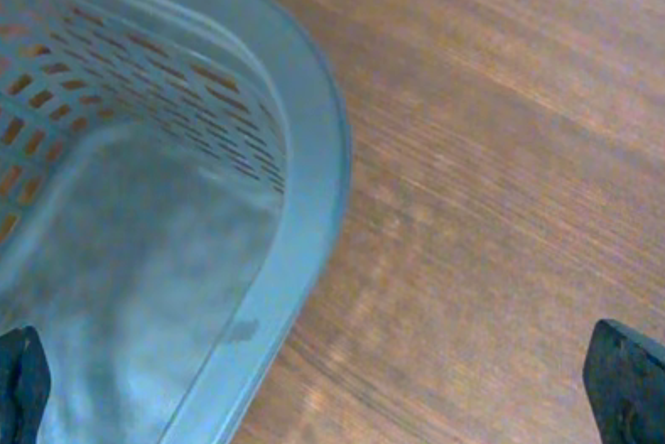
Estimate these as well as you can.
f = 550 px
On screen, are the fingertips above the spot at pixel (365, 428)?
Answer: Yes
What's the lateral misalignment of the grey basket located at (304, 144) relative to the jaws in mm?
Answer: Left 4 mm
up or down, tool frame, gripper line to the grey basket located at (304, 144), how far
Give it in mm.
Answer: Up 6 mm
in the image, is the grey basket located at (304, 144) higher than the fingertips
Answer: Yes
